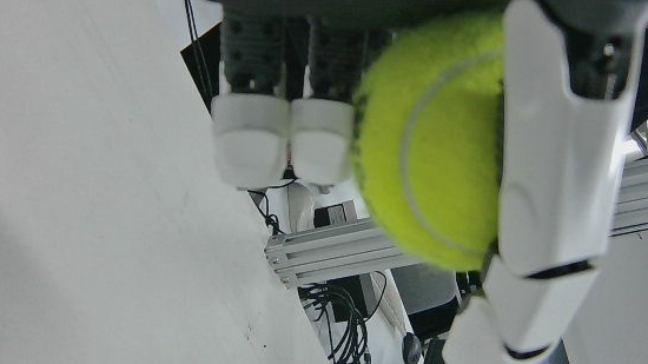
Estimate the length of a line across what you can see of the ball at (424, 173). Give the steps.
Physical size ≈ 5.0 cm
Endpoints: (421, 258), (432, 20)
Size in pixels = sqrt((432 - 421)^2 + (258 - 20)^2) = 238 px
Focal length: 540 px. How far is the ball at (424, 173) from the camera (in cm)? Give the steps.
Distance = focal length * physical size / size in pixels = 540 * 5.0 / 238 = 11.3 cm
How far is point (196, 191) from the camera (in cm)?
57.7
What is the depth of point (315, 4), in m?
0.100
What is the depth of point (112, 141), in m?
0.471
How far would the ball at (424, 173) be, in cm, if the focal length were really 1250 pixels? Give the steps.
Distance = focal length * physical size / size in pixels = 1250 * 5.0 / 238 = 26.3 cm
